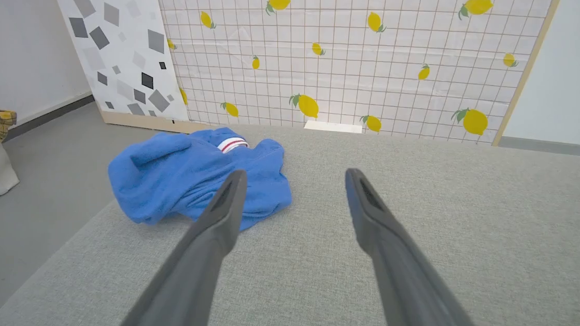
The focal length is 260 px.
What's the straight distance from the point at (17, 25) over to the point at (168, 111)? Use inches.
38.6 inches
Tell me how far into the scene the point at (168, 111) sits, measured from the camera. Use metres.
1.214 metres
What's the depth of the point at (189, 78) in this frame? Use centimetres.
107.5 centimetres
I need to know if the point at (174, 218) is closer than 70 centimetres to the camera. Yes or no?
yes
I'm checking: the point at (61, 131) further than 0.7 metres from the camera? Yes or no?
yes
